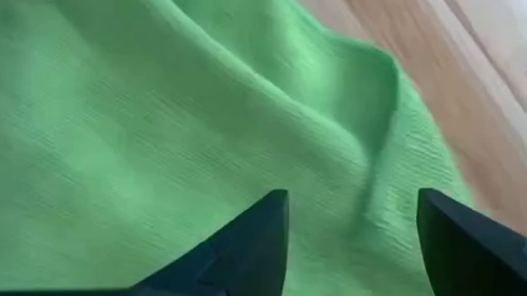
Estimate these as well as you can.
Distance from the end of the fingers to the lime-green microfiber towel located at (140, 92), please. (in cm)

Estimated at 11.2 cm.

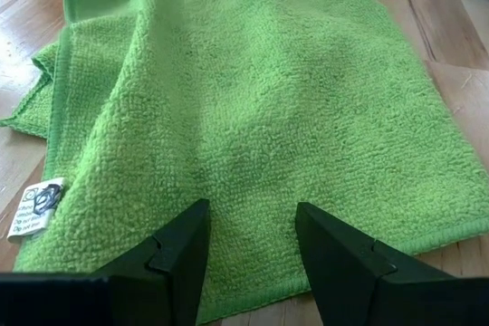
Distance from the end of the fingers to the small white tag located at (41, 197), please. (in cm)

Estimated at 8.4 cm.

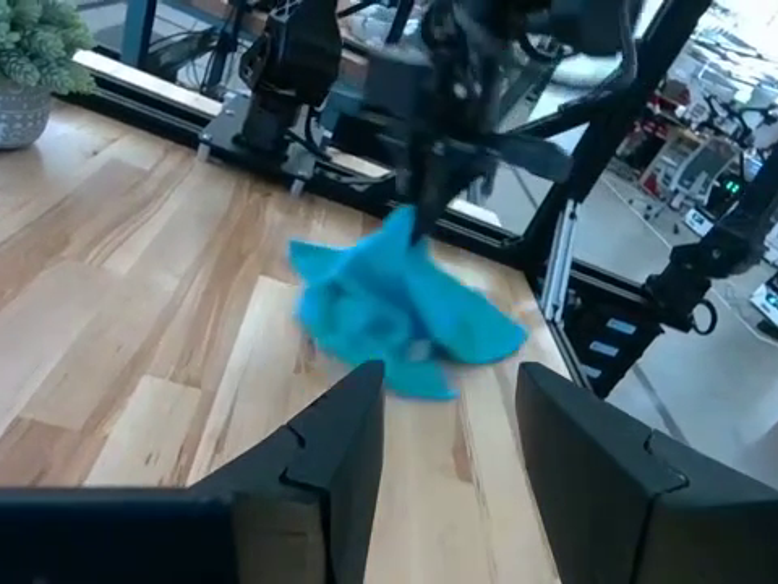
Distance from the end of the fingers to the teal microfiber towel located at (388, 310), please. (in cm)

Estimated at 29.8 cm.

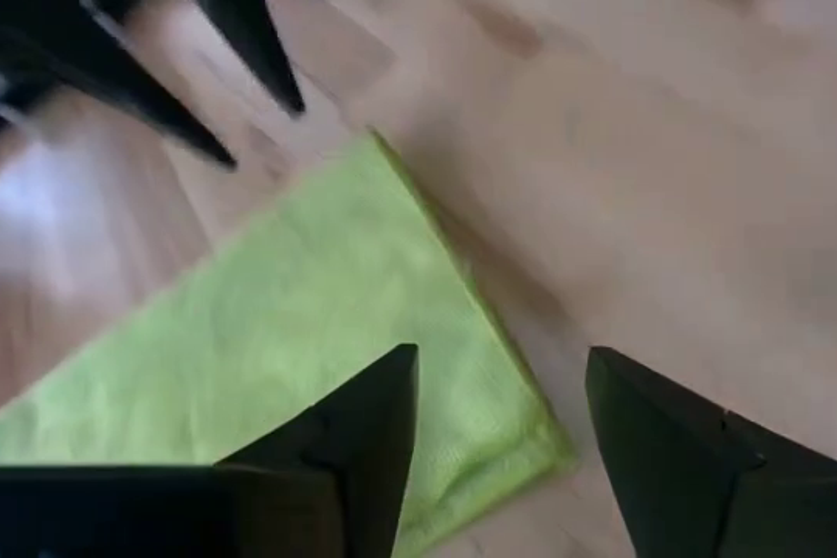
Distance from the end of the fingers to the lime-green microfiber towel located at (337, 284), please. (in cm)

Estimated at 10.5 cm.

